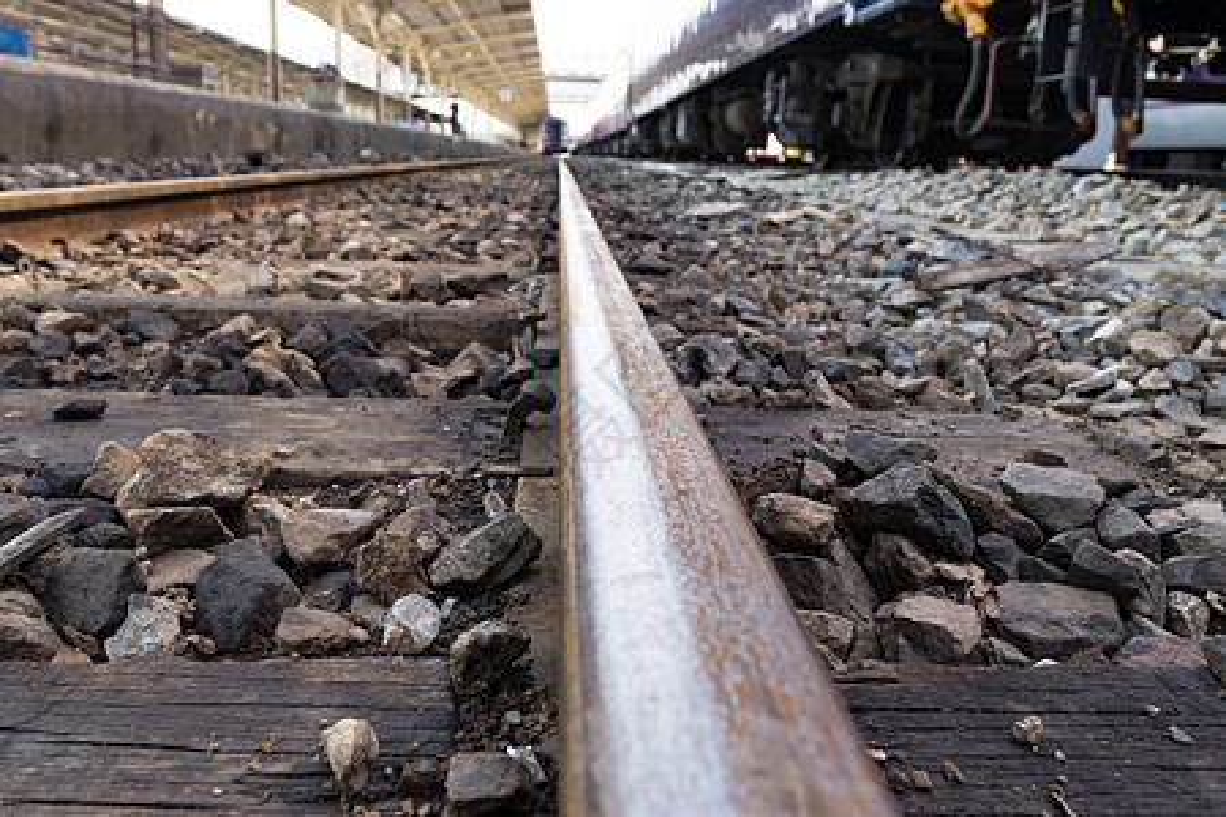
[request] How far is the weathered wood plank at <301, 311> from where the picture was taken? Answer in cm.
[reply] 206.5cm
